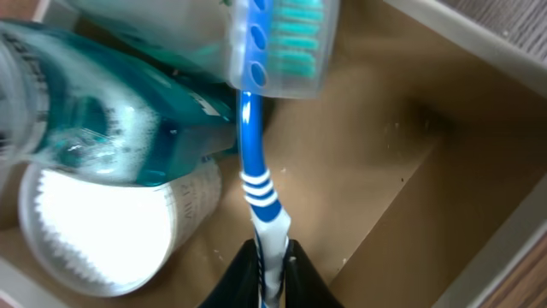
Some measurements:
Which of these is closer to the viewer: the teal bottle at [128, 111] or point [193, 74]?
the teal bottle at [128, 111]
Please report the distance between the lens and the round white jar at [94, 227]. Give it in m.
0.139 meters
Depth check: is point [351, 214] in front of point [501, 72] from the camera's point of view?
nope
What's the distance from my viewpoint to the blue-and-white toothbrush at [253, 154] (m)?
0.076 meters
